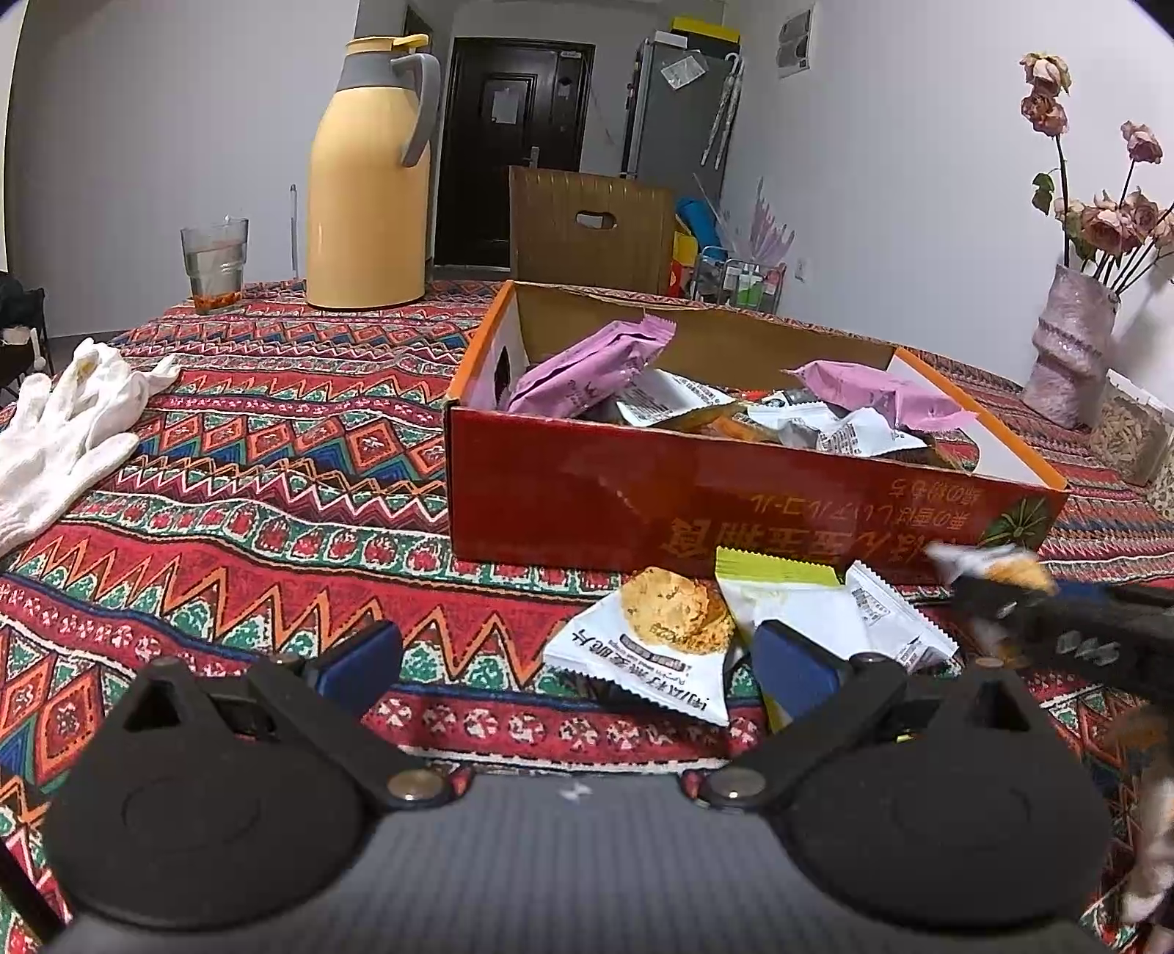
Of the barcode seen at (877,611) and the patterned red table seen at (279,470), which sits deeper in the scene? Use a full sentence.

Comparing how far the barcode seen at (877,611) and the patterned red table seen at (279,470) are from the camera, the farther is the patterned red table.

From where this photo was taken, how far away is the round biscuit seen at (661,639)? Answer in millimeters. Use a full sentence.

Relative to the camera, the round biscuit seen at (661,639) sits at a depth of 179 mm.

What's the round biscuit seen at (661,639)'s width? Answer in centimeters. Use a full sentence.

The round biscuit seen at (661,639) measures 4.1 cm across.

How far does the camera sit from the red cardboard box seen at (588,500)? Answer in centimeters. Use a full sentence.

The red cardboard box seen at (588,500) has a depth from the camera of 20.6 cm.

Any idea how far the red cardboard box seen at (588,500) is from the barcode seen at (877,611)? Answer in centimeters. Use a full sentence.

The actual distance between the red cardboard box seen at (588,500) and the barcode seen at (877,611) is close to 12.8 cm.

